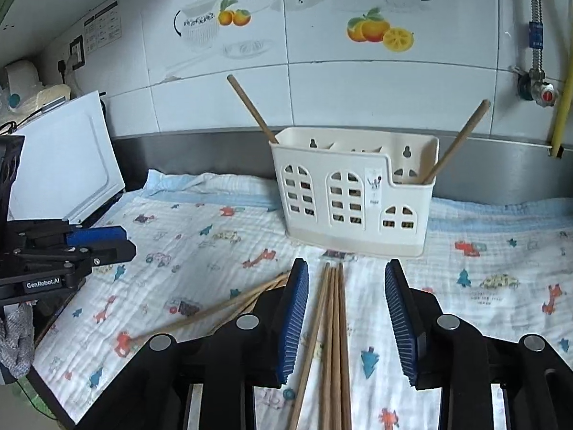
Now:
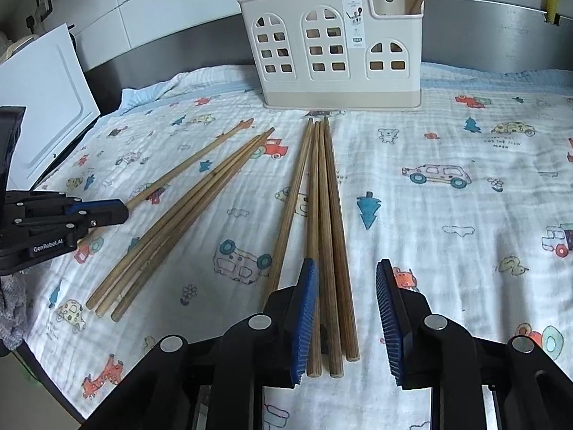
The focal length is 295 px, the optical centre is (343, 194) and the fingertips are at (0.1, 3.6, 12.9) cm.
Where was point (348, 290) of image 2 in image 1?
[349, 422]
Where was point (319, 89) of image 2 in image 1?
[337, 234]
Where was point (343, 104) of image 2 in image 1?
[357, 248]
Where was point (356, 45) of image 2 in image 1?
[373, 206]
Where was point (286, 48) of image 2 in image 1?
[310, 196]
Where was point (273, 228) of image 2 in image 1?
[296, 369]
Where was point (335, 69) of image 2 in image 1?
[352, 221]
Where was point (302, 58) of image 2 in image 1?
[324, 208]
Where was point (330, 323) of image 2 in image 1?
out of view
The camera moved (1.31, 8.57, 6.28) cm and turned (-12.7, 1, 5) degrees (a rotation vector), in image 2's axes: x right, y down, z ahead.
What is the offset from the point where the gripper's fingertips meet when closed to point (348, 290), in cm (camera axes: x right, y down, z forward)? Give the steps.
In image 1: (349, 422)
Lens distortion: too large to triangulate
Depth by eye ≈ 16.1 cm
Right of the camera ≈ 0.3 cm
Down from the camera ≈ 5.5 cm
Offset = (right, down, depth) − fingertips = (0.3, 5.5, 16.1) − (0.1, 3.6, 12.9) = (0.2, 1.9, 3.2) cm
Is that point where the fingertips would close? no
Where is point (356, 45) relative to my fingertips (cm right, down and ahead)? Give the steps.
In image 1: (373, 206)
Lens distortion: too large to triangulate
Depth by eye ≈ 26.8 cm
Right of the camera ≈ 1.3 cm
Down from the camera ≈ -14.8 cm
Offset = (right, down, depth) − fingertips = (1.3, -14.8, 26.8) − (0.1, 3.6, 12.9) = (1.2, -18.4, 13.9) cm
Is that point where the fingertips would close? no
